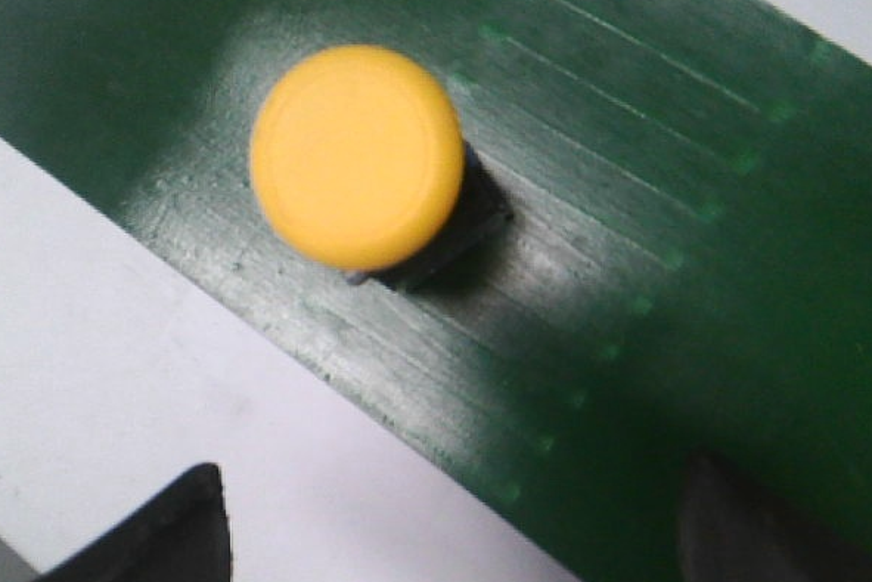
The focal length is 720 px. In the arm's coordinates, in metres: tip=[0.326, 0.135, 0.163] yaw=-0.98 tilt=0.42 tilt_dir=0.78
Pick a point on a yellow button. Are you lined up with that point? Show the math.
Yellow button: at (357, 146)
Where the gripper would land: (491, 447)
Gap right in the image ≈ -0.011 m
Gap up in the image ≈ 0.055 m
Image right, in the arm's axes = (cos(yaw), sin(yaw)) = (cos(-0.98), sin(-0.98)) = (0.557, -0.830)
Image up, in the arm's axes = (-sin(yaw), cos(yaw)) = (0.830, 0.557)
Move = gap right × image right + gap up × image up = -0.011 × (0.557, -0.830) + 0.055 × (0.830, 0.557) = (0.040, 0.040) m
New position = tip + move = (0.326, 0.135) + (0.040, 0.040) = (0.366, 0.175) m
Distance to move = √(0.040² + 0.040²) = 0.057 m
Lined up (within 0.02 m)? 0.057 ≥ 0.02, so no
